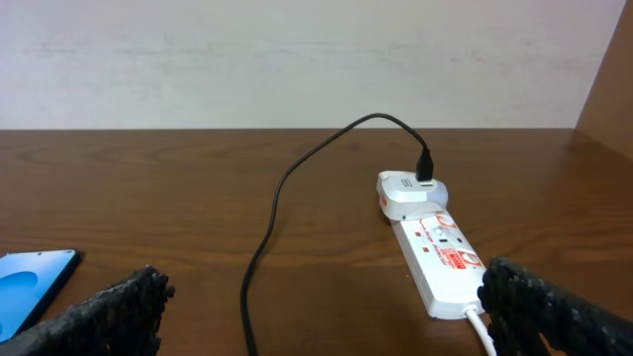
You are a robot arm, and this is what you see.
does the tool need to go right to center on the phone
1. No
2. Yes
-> 1. No
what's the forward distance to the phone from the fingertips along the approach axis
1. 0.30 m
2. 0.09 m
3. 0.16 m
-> 3. 0.16 m
